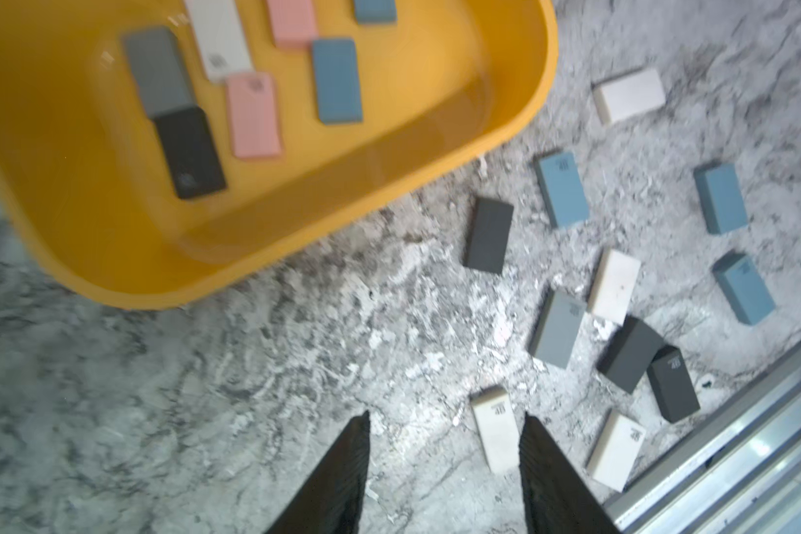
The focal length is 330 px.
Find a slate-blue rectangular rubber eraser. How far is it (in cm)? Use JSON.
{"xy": [332, 51], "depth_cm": 19.1}
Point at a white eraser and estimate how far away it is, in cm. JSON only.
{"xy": [629, 96], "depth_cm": 22.1}
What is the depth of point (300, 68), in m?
0.198
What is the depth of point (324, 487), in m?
0.072
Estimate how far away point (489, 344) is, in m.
0.218
